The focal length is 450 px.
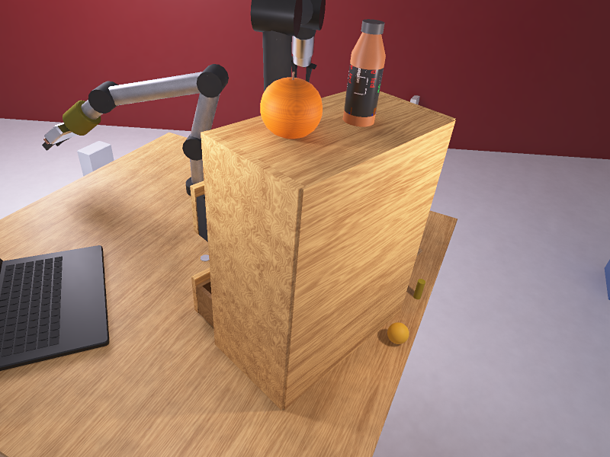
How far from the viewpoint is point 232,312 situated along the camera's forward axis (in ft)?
2.457

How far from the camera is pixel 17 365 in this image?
0.787 m

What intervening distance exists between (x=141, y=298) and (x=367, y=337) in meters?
0.480

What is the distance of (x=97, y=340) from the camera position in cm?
83.4

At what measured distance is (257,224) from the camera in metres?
0.591

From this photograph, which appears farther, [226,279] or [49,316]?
[49,316]

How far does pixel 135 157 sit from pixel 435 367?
1447 mm

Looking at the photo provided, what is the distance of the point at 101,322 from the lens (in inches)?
34.24

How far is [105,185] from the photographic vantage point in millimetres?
1293

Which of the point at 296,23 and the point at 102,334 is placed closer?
the point at 102,334

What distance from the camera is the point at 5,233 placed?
108.5cm

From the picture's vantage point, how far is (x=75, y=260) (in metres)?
1.009

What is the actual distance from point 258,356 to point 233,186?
308 mm

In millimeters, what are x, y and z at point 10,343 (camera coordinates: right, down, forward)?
(-537, 211, 813)

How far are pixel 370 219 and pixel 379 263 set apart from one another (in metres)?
0.126

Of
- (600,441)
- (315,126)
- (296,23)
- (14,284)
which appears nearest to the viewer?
(315,126)

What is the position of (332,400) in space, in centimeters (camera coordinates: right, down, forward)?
(4.8, 30.2, 78.4)
